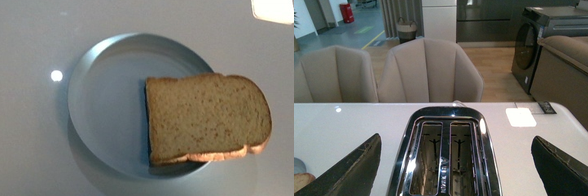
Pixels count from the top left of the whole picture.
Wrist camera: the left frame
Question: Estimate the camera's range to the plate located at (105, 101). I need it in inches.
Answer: Looks like 15.7in.

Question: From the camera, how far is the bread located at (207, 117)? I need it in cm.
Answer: The camera is 37.9cm from the bread located at (207, 117).

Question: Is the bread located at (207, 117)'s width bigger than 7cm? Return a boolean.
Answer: true

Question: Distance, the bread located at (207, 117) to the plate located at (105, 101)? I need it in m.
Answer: They're about 0.123m apart.

